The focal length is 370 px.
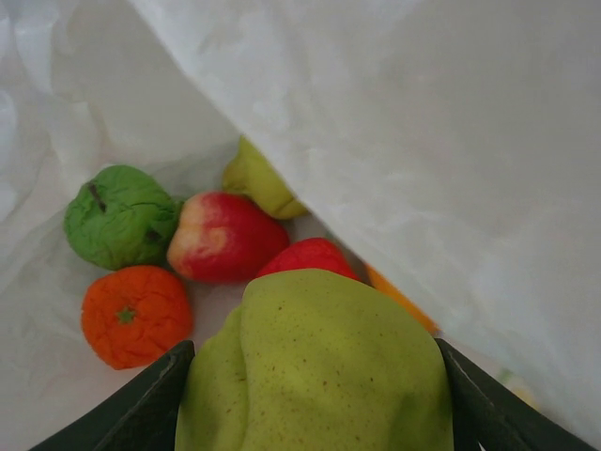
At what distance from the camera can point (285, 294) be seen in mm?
84

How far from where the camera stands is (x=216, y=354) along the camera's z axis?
0.080 m

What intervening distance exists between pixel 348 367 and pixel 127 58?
41.2 cm

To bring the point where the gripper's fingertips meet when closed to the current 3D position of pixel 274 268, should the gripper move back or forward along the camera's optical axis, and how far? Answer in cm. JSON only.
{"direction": "forward", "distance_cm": 10.7}

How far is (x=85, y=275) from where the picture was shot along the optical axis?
27.3 cm

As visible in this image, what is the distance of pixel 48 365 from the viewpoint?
0.248 meters

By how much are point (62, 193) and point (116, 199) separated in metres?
0.127

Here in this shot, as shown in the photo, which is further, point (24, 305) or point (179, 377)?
point (24, 305)

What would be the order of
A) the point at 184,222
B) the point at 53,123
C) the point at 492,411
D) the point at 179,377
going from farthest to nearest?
the point at 53,123 > the point at 184,222 > the point at 179,377 > the point at 492,411

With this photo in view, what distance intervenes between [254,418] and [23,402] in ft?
0.861

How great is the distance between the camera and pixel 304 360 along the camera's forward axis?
7.1 cm

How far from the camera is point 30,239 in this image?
297mm

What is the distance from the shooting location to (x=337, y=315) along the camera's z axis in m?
0.080

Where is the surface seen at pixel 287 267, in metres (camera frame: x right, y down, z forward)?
(-0.009, 0.022, 0.197)

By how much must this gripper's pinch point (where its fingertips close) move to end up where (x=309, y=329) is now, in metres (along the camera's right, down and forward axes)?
(-0.001, -0.013, -0.019)

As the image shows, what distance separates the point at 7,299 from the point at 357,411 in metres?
0.317

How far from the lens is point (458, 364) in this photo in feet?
0.251

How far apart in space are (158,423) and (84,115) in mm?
366

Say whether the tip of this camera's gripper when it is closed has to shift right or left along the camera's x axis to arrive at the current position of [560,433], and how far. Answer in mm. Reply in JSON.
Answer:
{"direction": "right", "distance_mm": 36}

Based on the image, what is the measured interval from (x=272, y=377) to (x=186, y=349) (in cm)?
2.9

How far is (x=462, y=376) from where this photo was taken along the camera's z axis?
7.2 centimetres

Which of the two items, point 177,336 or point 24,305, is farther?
point 24,305

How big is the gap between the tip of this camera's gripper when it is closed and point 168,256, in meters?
0.158

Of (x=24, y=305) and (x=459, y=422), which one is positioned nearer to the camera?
(x=459, y=422)

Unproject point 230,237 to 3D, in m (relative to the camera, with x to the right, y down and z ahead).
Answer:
(-0.044, 0.007, 0.219)

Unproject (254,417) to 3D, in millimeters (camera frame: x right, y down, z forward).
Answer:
(-9, 34, 65)

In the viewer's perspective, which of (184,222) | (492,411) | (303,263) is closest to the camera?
(492,411)
